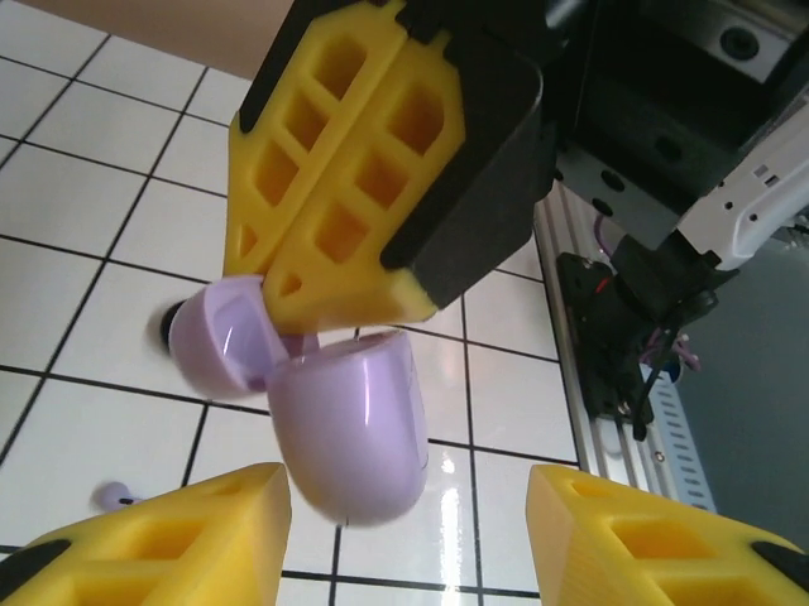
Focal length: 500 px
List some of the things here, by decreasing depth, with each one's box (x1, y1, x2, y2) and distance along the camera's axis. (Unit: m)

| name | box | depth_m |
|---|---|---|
| small purple object | [94, 482, 142, 513] | 0.288 |
| small purple object | [169, 276, 427, 525] | 0.072 |

